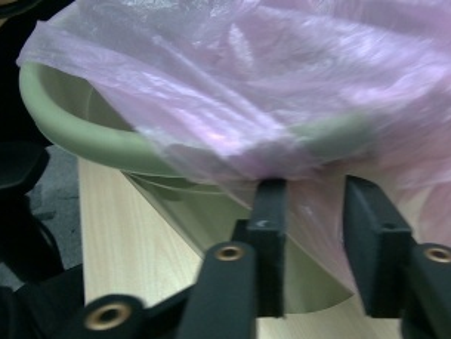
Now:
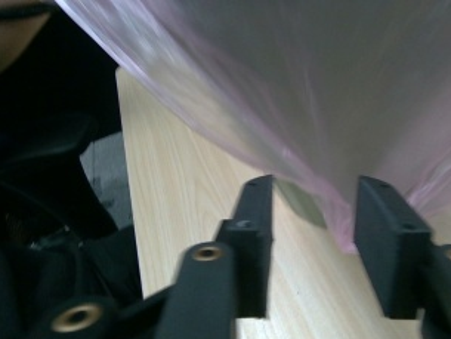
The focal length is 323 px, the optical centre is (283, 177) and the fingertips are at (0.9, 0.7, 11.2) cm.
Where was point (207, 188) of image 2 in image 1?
[168, 252]
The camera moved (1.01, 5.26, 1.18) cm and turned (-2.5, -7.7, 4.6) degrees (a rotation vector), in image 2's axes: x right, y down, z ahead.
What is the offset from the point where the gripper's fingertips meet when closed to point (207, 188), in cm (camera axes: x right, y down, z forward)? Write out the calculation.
Same point in image 1: (168, 252)
Lens distortion: small
Corrected for the turn = (168, 252) rotated by (2.5, 7.7, -4.6) degrees = (221, 242)
Shift in y = 242 - 188 = 54 px
Pixels from centre = 242 - 177 = 65 px
Depth = (focal length * move down - pixels from centre * move ahead) / shift = (323 * 5.26 - 65 * 1.18) / 54 = (1698.98 - 76.7) / 54 = 1622.28 / 54 = 30.0 cm
Right of the camera = (x - centre x) * depth / focal length = (207 - 283) * 30.0 / 323 = -7.1 cm
Down from the camera = (y - centre y) * depth / focal length = (188 - 177) * 30.0 / 323 = 1.0 cm
From the fingertips = (right, down, depth) - fingertips = (-7.1, 1.0, 30.0) - (0.9, 0.7, 11.2) = (-8.0, 0.3, 18.8) cm
Would the fingertips close on that exact spot? no
